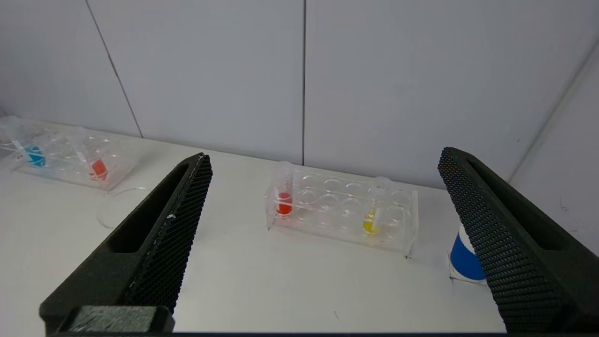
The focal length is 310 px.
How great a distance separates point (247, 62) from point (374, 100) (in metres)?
0.235

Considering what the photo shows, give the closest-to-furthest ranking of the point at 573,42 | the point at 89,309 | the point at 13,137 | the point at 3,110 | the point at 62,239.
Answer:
the point at 89,309 < the point at 573,42 < the point at 62,239 < the point at 13,137 < the point at 3,110

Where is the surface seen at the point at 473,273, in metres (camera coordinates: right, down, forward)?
(0.245, 0.144, 0.433)

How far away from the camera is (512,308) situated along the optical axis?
8.1cm

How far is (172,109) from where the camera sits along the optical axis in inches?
25.57

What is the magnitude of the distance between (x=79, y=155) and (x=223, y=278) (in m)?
0.348

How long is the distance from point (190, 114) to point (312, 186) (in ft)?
0.998

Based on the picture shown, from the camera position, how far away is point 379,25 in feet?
1.485

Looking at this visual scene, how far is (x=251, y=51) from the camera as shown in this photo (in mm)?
526

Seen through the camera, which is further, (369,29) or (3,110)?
(3,110)

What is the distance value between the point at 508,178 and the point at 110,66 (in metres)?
0.814

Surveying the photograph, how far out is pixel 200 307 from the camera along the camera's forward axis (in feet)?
1.375

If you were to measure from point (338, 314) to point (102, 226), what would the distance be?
0.421 m

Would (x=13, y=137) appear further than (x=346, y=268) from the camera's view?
Yes

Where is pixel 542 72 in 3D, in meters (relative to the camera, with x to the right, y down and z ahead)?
(0.354, -0.147, 0.444)

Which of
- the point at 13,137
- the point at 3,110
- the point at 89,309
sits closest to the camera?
the point at 89,309

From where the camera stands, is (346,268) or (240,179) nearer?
(346,268)

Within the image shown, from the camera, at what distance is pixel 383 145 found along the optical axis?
589 millimetres

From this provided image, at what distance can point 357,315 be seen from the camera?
0.413 m

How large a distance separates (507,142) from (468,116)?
88 mm

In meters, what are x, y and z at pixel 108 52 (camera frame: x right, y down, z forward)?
(-0.380, -0.235, 0.593)

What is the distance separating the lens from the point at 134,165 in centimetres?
64.7

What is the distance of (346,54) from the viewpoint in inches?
19.41
